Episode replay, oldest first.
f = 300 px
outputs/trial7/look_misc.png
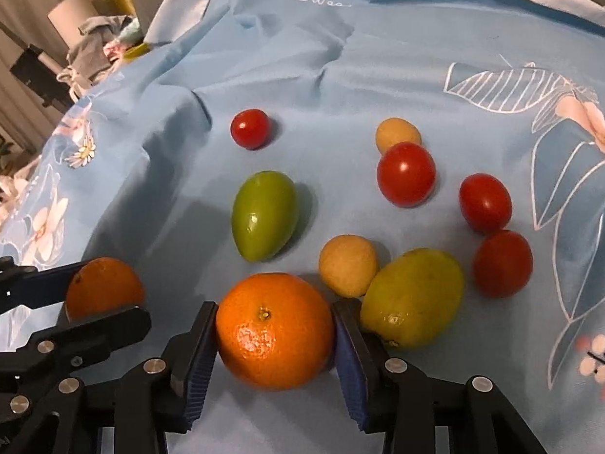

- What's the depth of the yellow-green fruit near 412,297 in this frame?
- I'd say 9.2 cm.
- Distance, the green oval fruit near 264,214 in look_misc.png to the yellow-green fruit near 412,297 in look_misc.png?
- I get 7.4 cm.
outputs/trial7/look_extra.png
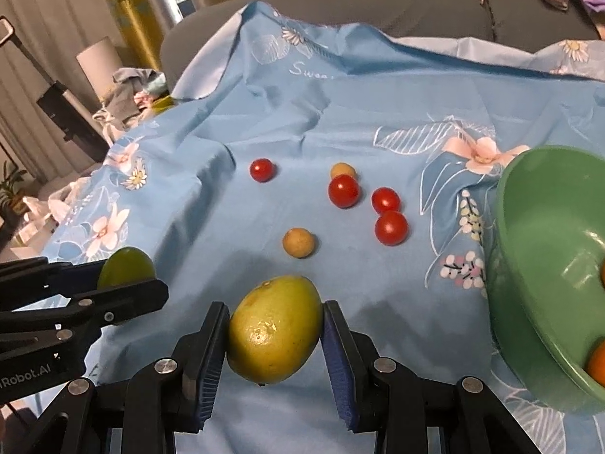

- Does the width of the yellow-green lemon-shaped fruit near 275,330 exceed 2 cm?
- yes
